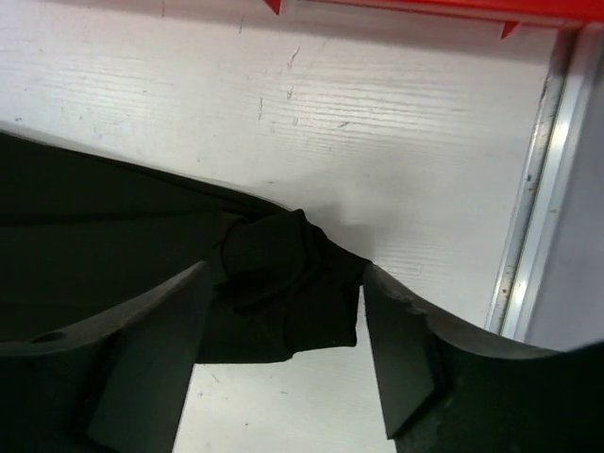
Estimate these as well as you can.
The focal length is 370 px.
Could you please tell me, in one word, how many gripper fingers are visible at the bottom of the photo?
Two
From this vantage point, how far off is the point at (545, 59), in inches?
roughly 9.1 inches
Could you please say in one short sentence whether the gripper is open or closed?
The gripper is open.
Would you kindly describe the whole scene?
A piece of dark fabric lies partly crumpled on a pale, scuffed surface, with dark gripper fingers in the foreground. Part of a red object runs along the top, and a metal strip runs down the right side.
